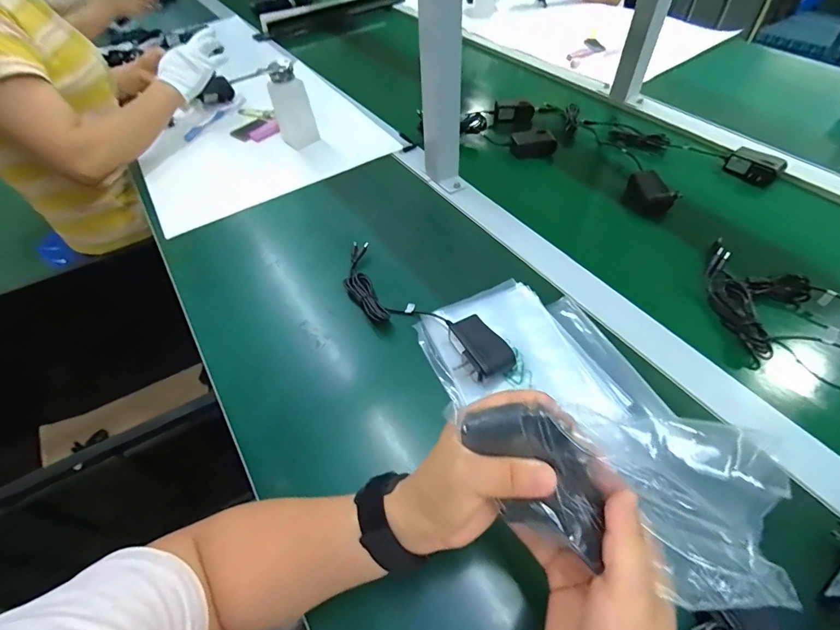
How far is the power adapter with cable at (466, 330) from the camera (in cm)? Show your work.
Edge pixels: (349, 268), (508, 372)
Actual size ~ 22.2 cm
Size in pixels = sqrt((508 - 349)**2 + (372 - 268)**2) = 190 px
Focal length ~ 410 px
Depth = focal length * actual size / size in pixels = 410 * 22.2 / 190 = 47.9 cm
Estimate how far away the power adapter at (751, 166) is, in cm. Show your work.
Edge pixels: (725, 158), (780, 176)
Actual size ~ 9.0 cm
Size in pixels = sqrt((780 - 725)**2 + (176 - 158)**2) = 58 px
Depth = focal length * actual size / size in pixels = 410 * 9.0 / 58 = 63.6 cm
